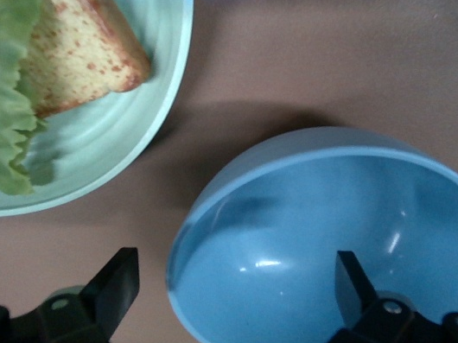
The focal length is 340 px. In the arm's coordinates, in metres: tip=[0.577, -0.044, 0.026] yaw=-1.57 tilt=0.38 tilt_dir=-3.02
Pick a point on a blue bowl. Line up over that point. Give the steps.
Blue bowl: pixel (312, 193)
Where the gripper would land: (237, 238)
Offset right in the picture ≈ 0.041 m
Offset up in the picture ≈ 0.022 m
Picture right, in the arm's axes = (cos(yaw), sin(yaw)) = (cos(-1.57), sin(-1.57)) = (0.001, -1.000)
Picture up, in the arm's axes = (-sin(yaw), cos(yaw)) = (1.000, 0.001)
Move = offset right × picture right + offset up × picture up = 0.041 × (0.001, -1.000) + 0.022 × (1.000, 0.001) = (0.022, -0.041) m
New position = tip + move = (0.577, -0.044) + (0.022, -0.041) = (0.599, -0.085) m
Length of the move = √(0.022² + (-0.041)²) = 0.047 m
Already lined up (within 0.02 m)? 0.047 ≥ 0.02, so no
